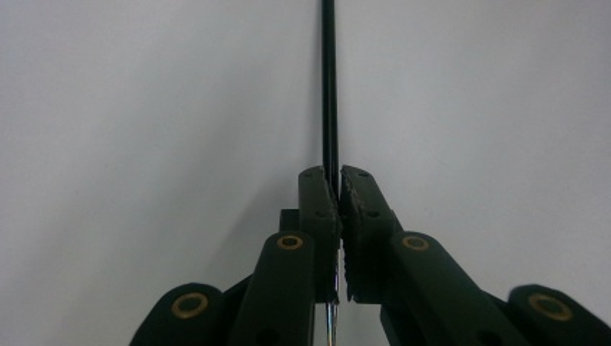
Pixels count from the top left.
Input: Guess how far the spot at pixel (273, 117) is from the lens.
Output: 13.0 cm.
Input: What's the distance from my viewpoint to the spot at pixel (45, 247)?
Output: 12.4 cm.
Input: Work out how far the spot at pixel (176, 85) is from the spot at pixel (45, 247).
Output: 8.4 cm.
